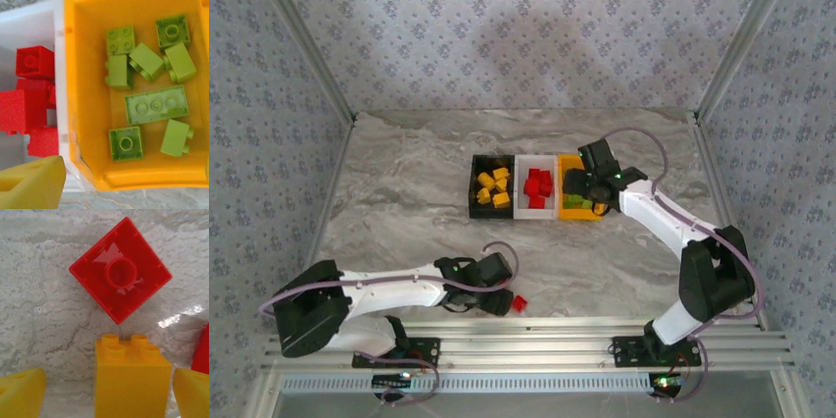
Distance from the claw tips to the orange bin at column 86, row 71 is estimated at 4.1 inches.
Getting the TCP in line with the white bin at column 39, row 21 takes 3.6 inches to the left and 2.1 inches up.
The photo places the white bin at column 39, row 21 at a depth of 7.3 inches.
